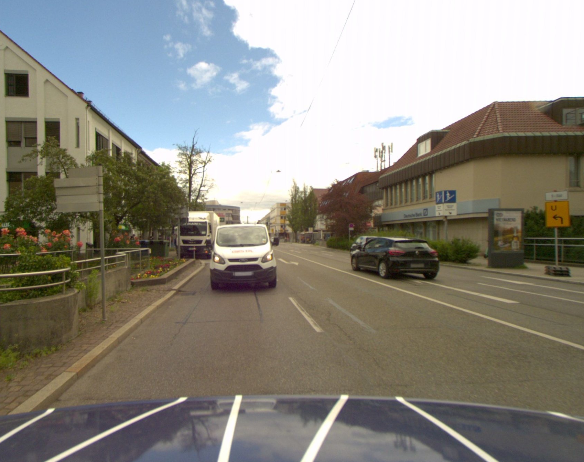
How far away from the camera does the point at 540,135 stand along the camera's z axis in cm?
2400

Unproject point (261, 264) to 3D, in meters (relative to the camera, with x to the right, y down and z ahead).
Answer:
(-0.99, 0.99, 9.25)

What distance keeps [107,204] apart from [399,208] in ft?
95.1

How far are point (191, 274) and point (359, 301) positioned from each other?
300 inches

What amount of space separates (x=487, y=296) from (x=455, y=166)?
66.3 ft

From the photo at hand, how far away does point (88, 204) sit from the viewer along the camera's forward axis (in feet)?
16.4

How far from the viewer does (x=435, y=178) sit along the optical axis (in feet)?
97.6

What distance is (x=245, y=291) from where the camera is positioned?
9.56m

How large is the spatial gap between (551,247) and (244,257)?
56.4ft

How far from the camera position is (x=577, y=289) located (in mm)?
11081

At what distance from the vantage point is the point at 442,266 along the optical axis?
9.77m

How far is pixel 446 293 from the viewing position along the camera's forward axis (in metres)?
9.37

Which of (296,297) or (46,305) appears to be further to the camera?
(296,297)

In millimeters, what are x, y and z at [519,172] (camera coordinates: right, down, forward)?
(14712, -3804, 23993)

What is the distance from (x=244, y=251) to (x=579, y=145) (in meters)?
25.6

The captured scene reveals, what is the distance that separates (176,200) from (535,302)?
551 inches

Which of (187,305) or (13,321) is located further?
(187,305)

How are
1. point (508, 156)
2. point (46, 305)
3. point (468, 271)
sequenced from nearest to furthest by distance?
point (46, 305), point (468, 271), point (508, 156)

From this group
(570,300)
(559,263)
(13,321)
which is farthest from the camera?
(559,263)

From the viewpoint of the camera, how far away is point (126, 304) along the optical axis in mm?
7085

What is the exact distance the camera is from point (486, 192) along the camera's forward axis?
24.4 metres

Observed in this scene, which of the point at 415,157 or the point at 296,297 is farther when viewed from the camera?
the point at 415,157

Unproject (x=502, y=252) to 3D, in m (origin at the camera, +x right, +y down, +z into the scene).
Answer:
(8.70, 0.97, 15.15)
